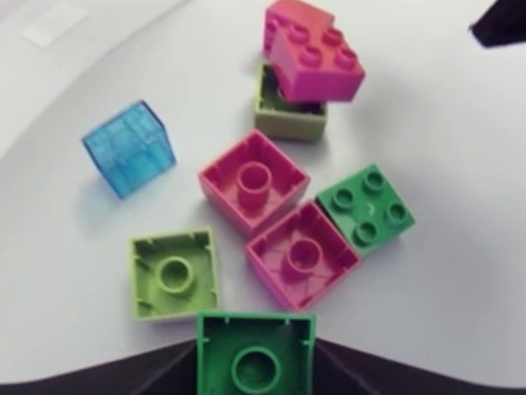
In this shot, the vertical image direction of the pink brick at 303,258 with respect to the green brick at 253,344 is up.
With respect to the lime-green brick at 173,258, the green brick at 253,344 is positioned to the right in the frame.
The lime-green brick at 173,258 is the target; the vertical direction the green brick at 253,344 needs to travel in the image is up.
